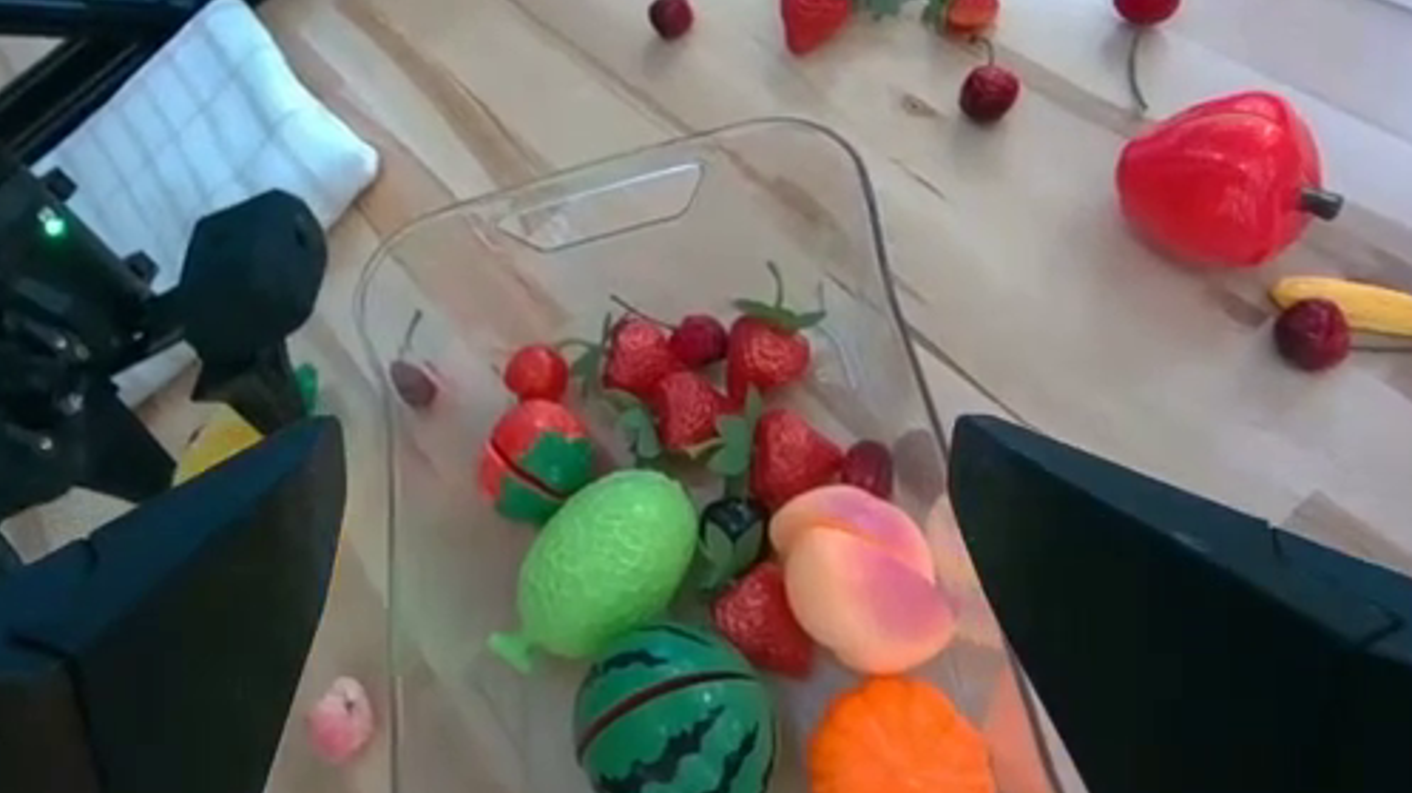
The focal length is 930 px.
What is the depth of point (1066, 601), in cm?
8.7
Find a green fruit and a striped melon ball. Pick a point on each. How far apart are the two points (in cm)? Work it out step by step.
Green fruit: pixel (603, 561), depth ≈ 30.1 cm
Striped melon ball: pixel (674, 734), depth ≈ 25.5 cm
Offset in the image plane ≈ 4.0 cm
Depth offset = 30.1 − 25.5 = 4.6 cm
Straight-line distance = √(offset in the image plane² + depth offset²) = √(4.0² + 4.6²) = 6.1 cm
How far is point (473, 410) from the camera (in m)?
0.399
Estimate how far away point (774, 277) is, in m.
0.386
